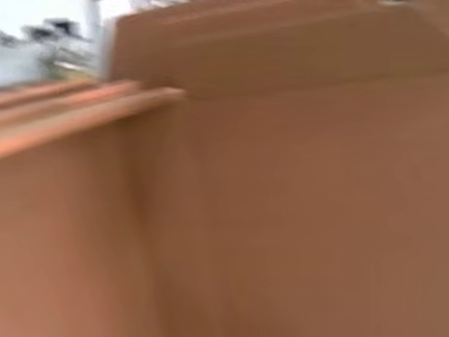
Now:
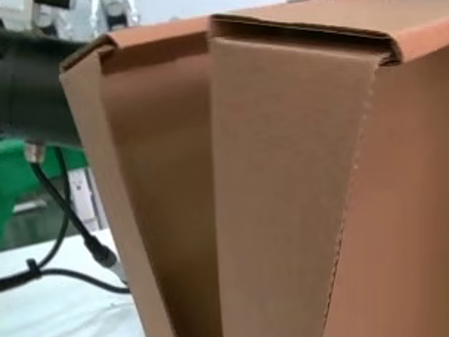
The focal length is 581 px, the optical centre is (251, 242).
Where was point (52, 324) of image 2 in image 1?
out of view
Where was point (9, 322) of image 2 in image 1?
out of view
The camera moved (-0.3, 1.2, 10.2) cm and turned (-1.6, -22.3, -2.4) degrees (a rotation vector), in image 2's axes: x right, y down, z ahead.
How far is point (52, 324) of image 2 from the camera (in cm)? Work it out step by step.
Match in image 1: out of view, so can't triangulate
Depth by eye ~ 56.1 cm
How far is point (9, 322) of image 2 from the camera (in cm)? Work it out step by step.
Match in image 1: out of view, so can't triangulate
Depth by eye ~ 57.9 cm
